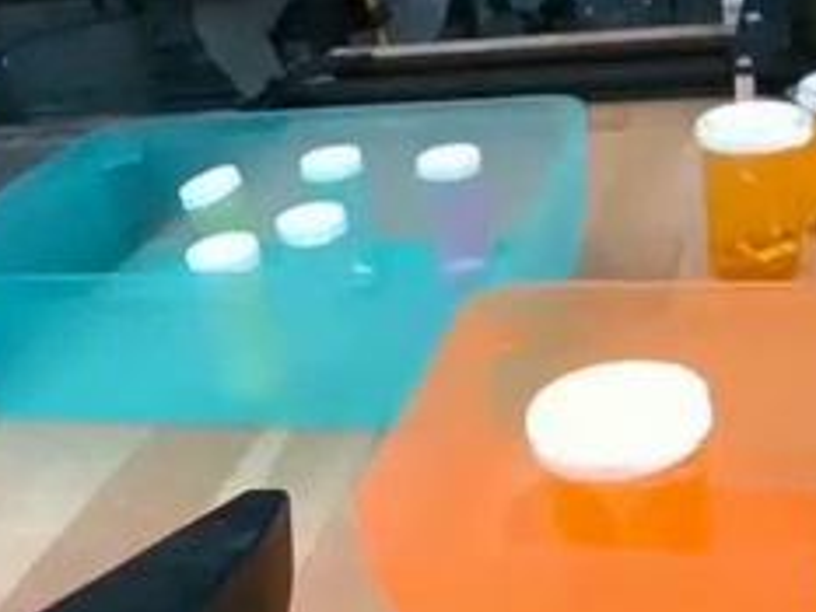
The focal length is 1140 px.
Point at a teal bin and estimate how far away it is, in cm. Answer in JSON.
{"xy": [54, 306], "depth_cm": 42.5}
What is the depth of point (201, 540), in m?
0.09
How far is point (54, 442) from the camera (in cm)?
45.1
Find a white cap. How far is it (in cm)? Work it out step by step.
Location: (621, 414)
Edges: (531, 437), (711, 407)
Apparent span = √((711 − 531)² + (437 − 407)²) = 182 px
Real span ≈ 4.6 cm
Distance = focal length × real span / apparent span = 1140 × 4.6 / 182 = 28.8 cm
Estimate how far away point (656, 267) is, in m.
0.51
